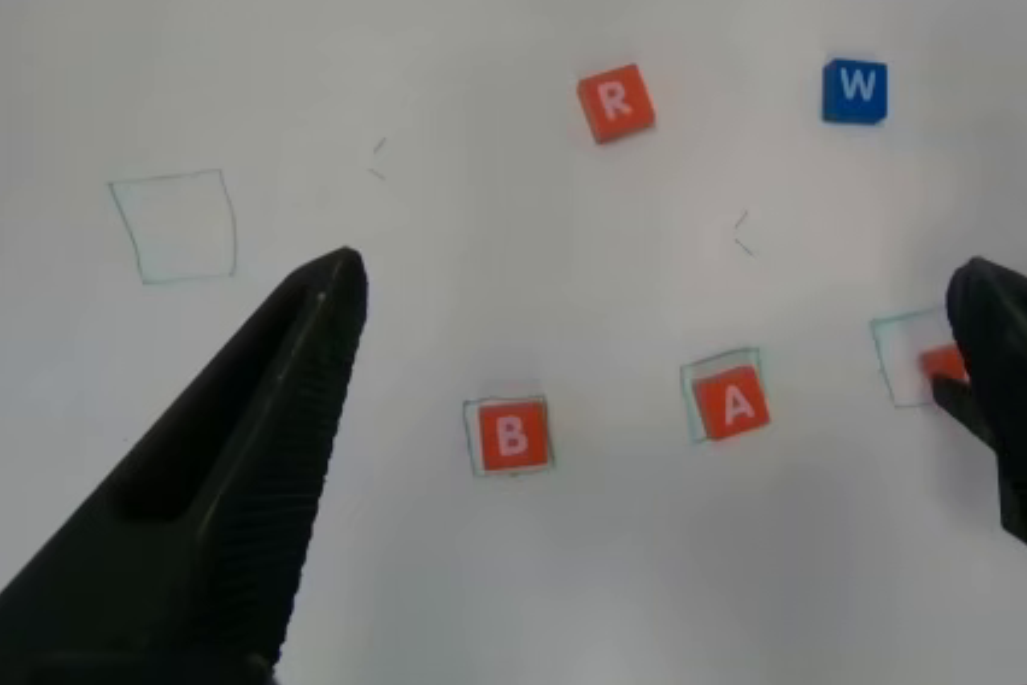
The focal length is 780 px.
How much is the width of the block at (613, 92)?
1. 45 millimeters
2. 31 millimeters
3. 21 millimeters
2.
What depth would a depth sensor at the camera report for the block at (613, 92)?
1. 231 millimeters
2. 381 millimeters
2.
